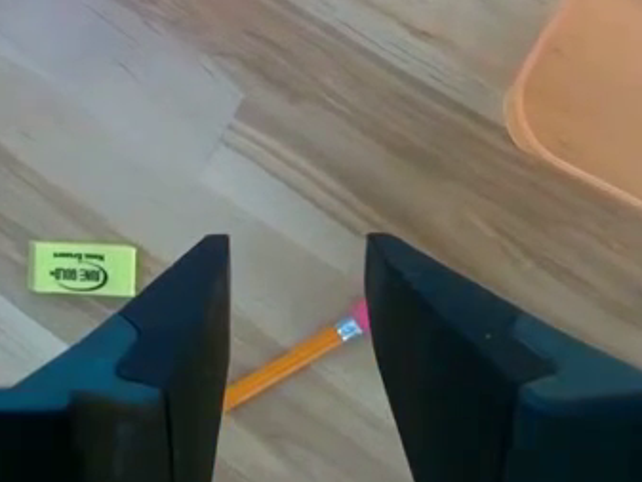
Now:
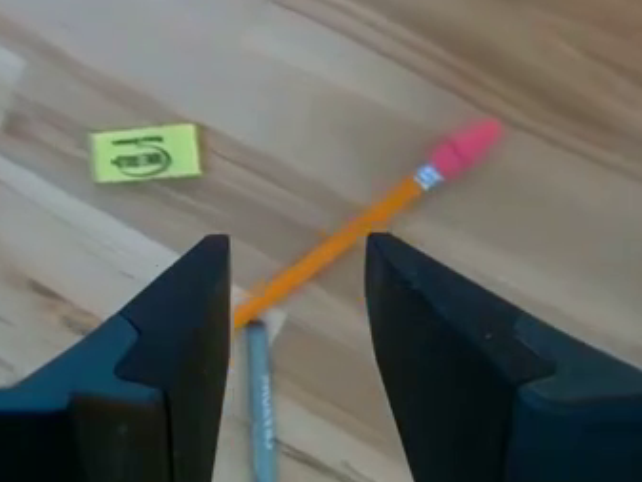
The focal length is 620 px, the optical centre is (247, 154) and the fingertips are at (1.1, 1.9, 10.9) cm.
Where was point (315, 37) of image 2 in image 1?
[259, 181]
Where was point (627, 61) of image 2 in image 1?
[534, 246]
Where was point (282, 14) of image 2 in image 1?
[232, 155]
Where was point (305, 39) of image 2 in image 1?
[250, 182]
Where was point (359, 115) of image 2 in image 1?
[291, 260]
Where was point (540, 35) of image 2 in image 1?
[459, 210]
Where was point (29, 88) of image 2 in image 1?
out of view
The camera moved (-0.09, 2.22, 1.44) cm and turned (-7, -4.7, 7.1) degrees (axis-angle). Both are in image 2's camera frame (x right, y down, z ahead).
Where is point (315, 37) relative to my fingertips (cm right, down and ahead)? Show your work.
Match in image 1: (259, 181)
Lens distortion: small
With the camera's turn undone = (259, 181) rotated by (7, 4.7, -7.1) degrees = (309, 100)
Shift in y = 100 - 37 = 63 px
Pixels from centre = 100 - 154 = -54 px
Depth = (focal length * move down - pixels from centre * move ahead) / shift = (620 * 2.22 - (-54) * 1.44) / 63 = (1376.4 - (-77.76)) / 63 = 1454.16 / 63 = 23.1 cm
Right of the camera = (x - centre x) * depth / focal length = (315 - 247) * 23.1 / 620 = 2.5 cm
Down from the camera = (y - centre y) * depth / focal length = (37 - 154) * 23.1 / 620 = -4.4 cm
Offset = (right, down, depth) - fingertips = (2.5, -4.4, 23.1) - (1.1, 1.9, 10.9) = (1.4, -6.3, 12.2) cm
Would closing now pinch that exact spot? no
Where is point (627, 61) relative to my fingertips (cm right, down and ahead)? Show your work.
Match in image 1: (534, 246)
Lens distortion: small
With the camera's turn undone = (534, 246) rotated by (7, 4.7, -7.1) degrees = (601, 131)
Shift in y = 131 - 61 = 70 px
Pixels from centre = 131 - 154 = -23 px
Depth = (focal length * move down - pixels from centre * move ahead) / shift = (620 * 2.22 - (-23) * 1.44) / 70 = (1376.4 - (-33.12)) / 70 = 1409.52 / 70 = 20.1 cm
Right of the camera = (x - centre x) * depth / focal length = (627 - 247) * 20.1 / 620 = 12.3 cm
Down from the camera = (y - centre y) * depth / focal length = (61 - 154) * 20.1 / 620 = -3.0 cm
Offset = (right, down, depth) - fingertips = (12.3, -3.0, 20.1) - (1.1, 1.9, 10.9) = (11.2, -4.9, 9.2) cm
Would closing now pinch that exact spot? no
